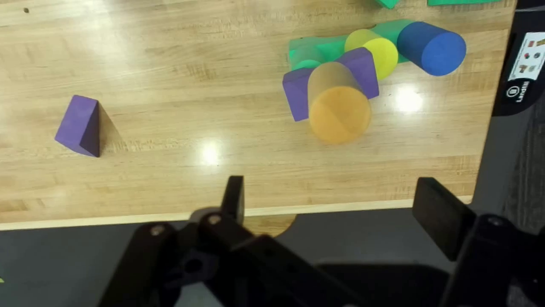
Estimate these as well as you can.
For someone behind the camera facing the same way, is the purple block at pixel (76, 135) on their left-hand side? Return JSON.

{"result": "yes"}

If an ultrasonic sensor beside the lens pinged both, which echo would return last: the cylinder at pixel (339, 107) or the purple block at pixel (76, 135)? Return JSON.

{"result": "the purple block"}

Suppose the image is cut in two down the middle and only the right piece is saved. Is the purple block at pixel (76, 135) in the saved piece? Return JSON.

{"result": "no"}

